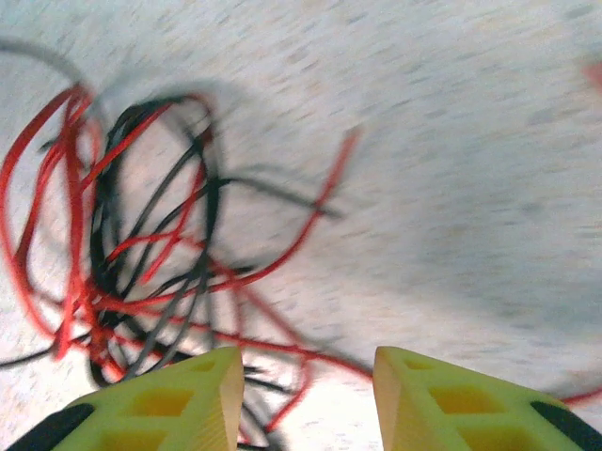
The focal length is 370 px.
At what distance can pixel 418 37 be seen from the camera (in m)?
0.14

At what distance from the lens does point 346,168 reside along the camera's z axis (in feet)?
0.50

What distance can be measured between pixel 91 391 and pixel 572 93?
0.26m

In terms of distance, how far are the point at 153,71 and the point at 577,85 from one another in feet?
0.60

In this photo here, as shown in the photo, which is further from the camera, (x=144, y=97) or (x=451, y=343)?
(x=144, y=97)

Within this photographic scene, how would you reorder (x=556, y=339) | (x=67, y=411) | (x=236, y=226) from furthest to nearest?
(x=236, y=226)
(x=556, y=339)
(x=67, y=411)

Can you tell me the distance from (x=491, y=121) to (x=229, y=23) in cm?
12.5

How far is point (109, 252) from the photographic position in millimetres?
196

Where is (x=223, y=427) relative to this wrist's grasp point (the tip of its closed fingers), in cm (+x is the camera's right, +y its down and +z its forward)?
(-1.8, 0.7, -1.7)

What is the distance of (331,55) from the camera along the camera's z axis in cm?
15.4

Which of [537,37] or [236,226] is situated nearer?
[537,37]

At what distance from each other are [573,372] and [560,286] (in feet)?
0.10

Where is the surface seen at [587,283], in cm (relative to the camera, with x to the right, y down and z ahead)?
(9.5, 1.8, 12.2)

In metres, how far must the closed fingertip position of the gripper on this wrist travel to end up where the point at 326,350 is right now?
0.06

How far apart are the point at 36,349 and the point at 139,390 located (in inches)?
7.97

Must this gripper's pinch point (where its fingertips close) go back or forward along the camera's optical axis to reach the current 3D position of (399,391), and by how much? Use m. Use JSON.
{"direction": "back", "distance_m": 0.022}

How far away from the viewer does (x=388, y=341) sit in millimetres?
146

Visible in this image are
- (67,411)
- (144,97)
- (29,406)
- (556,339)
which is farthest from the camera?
(29,406)

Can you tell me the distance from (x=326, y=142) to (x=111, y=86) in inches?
5.08

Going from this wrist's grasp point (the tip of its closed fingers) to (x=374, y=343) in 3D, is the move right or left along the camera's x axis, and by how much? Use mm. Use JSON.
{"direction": "right", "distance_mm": 28}

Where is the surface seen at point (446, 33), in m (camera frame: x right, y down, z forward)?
(0.054, -0.074, 0.138)

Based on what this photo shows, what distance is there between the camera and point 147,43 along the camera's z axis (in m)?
0.19

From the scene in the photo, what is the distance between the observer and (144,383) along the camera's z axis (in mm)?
72

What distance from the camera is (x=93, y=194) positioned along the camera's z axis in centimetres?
19.7

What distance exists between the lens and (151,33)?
0.619ft

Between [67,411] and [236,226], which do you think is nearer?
[67,411]

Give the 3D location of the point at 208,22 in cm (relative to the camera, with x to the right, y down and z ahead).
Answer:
(-4.5, -10.0, 17.6)
